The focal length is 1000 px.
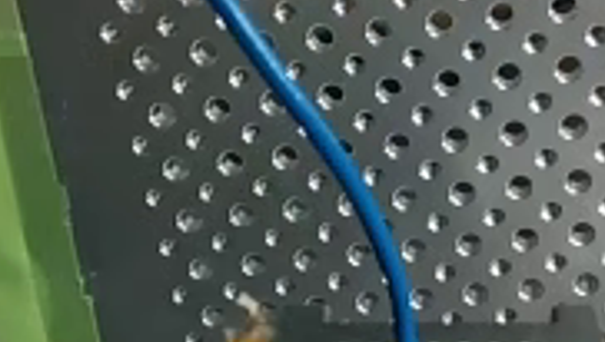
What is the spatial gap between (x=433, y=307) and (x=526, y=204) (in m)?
0.05

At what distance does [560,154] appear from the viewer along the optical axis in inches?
13.16

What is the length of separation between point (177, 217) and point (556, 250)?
13.8cm

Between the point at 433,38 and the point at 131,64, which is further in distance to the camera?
the point at 131,64

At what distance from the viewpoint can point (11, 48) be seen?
359mm

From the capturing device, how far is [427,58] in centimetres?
33.1

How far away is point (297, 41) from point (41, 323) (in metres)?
0.15

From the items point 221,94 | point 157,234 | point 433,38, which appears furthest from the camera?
point 157,234

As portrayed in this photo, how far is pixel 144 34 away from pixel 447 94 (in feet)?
0.34

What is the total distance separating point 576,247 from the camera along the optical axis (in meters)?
0.34

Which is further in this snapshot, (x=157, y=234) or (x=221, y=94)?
(x=157, y=234)

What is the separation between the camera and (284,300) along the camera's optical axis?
37.5 cm

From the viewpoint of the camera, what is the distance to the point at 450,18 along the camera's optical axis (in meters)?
0.33

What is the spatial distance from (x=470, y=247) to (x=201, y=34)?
4.72 inches

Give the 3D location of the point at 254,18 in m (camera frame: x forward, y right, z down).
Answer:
(0.338, -0.016, -0.050)

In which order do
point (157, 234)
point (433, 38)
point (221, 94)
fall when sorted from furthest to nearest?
point (157, 234) > point (221, 94) > point (433, 38)

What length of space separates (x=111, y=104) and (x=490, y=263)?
144 mm

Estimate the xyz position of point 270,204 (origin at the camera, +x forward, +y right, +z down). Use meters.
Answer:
(0.361, -0.011, 0.012)

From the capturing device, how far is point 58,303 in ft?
1.29

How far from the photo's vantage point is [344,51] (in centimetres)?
33.6

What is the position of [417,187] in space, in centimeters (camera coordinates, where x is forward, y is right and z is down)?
(34.9, 4.0, 0.6)

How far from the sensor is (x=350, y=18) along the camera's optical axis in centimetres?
33.1
